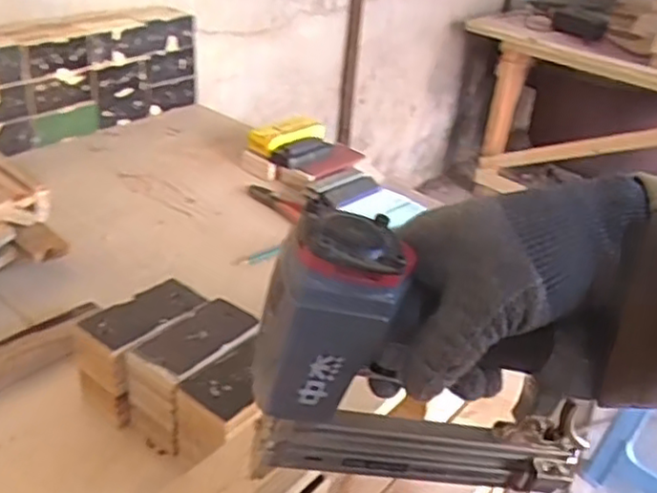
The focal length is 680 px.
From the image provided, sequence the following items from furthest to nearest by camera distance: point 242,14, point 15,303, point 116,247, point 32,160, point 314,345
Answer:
1. point 242,14
2. point 32,160
3. point 116,247
4. point 15,303
5. point 314,345

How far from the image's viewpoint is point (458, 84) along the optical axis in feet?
6.58

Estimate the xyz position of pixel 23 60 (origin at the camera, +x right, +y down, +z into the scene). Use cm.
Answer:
(-45.3, -27.6, 101.1)

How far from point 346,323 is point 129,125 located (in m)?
0.96

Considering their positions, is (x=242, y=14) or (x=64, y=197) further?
(x=242, y=14)

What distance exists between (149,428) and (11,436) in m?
0.12

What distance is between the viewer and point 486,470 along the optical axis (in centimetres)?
42.4

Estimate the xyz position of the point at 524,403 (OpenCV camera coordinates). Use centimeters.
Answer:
(11.6, 9.3, 40.4)

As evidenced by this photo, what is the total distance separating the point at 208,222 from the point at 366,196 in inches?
9.47

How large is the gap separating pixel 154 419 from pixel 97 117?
69.3cm

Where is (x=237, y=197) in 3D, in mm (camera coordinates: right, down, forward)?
(-138, -74, 1029)

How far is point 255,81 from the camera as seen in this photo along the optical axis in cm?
154.0

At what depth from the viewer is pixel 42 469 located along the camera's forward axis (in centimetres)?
58.5

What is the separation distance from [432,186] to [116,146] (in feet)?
4.46

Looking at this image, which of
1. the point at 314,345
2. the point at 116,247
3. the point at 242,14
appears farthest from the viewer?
the point at 242,14

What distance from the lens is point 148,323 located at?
2.095 feet

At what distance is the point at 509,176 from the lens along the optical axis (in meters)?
2.11

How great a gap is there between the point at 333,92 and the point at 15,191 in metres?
1.01

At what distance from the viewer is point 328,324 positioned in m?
0.32

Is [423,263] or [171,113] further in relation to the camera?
[171,113]

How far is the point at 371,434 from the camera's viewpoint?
1.315ft

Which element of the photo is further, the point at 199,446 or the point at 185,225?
the point at 185,225

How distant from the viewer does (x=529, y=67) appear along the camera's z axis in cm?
195.1
